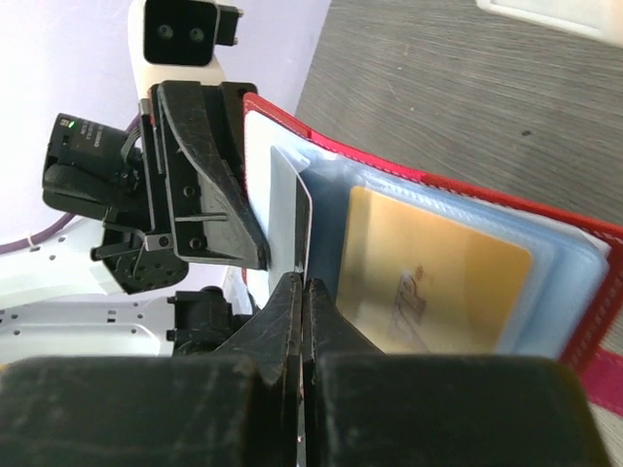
Operator: Work out whether the surface at (388, 310) or the surface at (438, 184) is the more distant one.
Robot: The surface at (388, 310) is deeper.
Operator: At what distance from the camera does the surface at (103, 29) appear?
Robot: The surface at (103, 29) sits about 0.58 m away.
Operator: Need the closer of the surface at (307, 247) and the surface at (12, 90) to the camera.
Robot: The surface at (307, 247) is nearer.
Operator: Kindly provide the distance between the surface at (478, 279) and the surface at (103, 29).
Robot: Straight line: 0.65 m.
Operator: What distance is the surface at (248, 255) from the camera at?
Robot: 0.19 m, roughly.
Operator: How far back from the lens is the surface at (478, 279)?
Robot: Depth: 0.10 m.
Operator: how far away is the surface at (248, 255) from the surface at (307, 247)
Robot: 0.05 m
